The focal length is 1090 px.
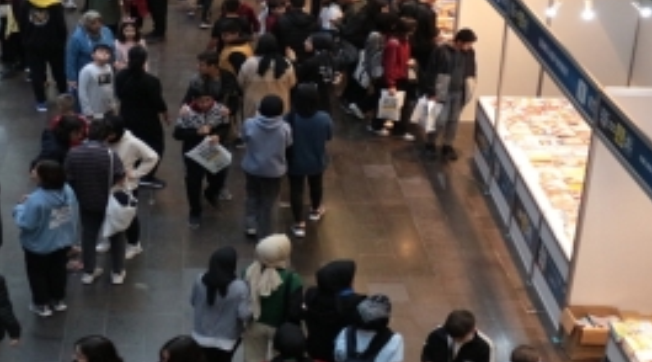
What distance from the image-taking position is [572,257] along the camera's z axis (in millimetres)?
7946

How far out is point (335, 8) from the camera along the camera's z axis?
11.4 metres

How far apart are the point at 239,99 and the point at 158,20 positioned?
4185 millimetres

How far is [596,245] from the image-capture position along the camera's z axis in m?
7.86

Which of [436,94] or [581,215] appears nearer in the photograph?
[581,215]

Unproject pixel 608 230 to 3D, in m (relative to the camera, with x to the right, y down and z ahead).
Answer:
(1.94, 0.33, 7.84)

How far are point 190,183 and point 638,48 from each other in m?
4.06

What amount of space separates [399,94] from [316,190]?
2166 mm

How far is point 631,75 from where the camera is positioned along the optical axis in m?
10.0

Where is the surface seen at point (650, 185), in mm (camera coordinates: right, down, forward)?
(1814, 18, 6389)

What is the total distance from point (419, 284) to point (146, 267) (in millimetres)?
2202

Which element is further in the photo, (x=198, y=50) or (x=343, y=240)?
(x=198, y=50)

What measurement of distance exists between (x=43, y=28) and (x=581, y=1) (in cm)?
548

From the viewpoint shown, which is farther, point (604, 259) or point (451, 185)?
point (451, 185)

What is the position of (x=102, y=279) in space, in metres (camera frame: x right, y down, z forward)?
(-1.79, 0.79, 8.62)

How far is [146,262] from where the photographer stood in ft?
29.2

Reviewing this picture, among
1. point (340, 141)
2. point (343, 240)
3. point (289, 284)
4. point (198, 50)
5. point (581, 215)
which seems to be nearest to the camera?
point (289, 284)

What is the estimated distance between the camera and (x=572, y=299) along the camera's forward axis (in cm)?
802

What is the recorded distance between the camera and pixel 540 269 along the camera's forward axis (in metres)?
8.71

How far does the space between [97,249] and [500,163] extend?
3662 millimetres

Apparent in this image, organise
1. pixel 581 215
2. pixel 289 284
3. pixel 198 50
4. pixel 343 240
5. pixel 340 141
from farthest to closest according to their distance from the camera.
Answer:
pixel 198 50 > pixel 340 141 > pixel 343 240 > pixel 581 215 > pixel 289 284

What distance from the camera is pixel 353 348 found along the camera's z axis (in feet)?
20.0

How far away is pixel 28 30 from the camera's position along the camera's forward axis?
11477mm
